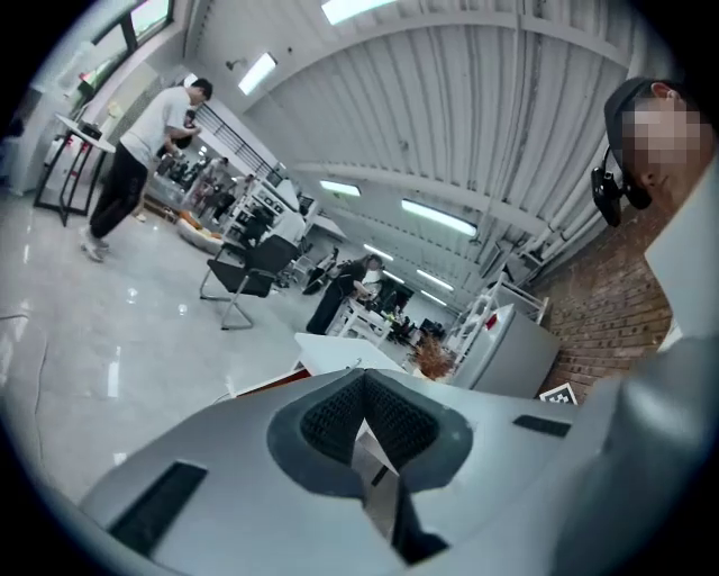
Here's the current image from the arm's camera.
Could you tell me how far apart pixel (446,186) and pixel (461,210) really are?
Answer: Roughly 0.6 m in a straight line.
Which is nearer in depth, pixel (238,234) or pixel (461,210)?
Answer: Pixel (461,210) is nearer the lens.
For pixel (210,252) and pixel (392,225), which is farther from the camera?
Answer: Looks like pixel (392,225).
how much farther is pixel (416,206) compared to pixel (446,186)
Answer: Close to 0.4 m.
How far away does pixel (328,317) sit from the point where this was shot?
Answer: The depth is 2.4 m.
